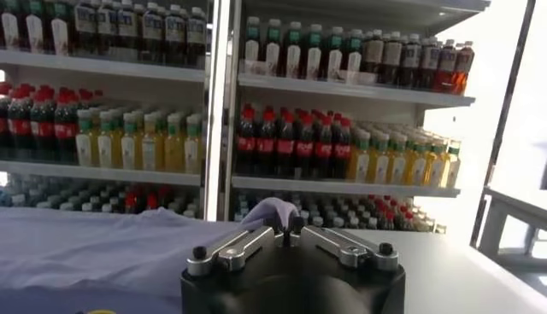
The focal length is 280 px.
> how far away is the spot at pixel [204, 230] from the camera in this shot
Around 45.1 cm.
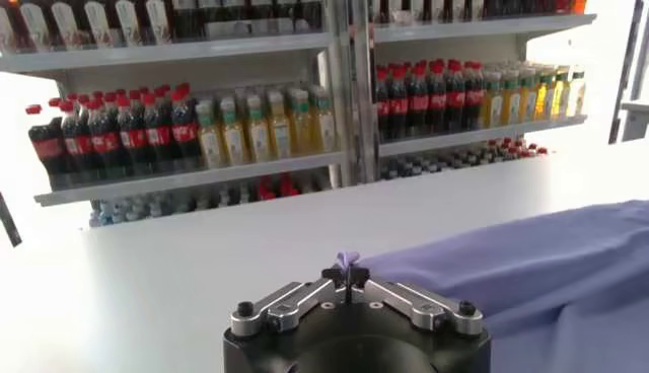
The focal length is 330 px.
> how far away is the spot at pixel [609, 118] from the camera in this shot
Around 124.5 cm.
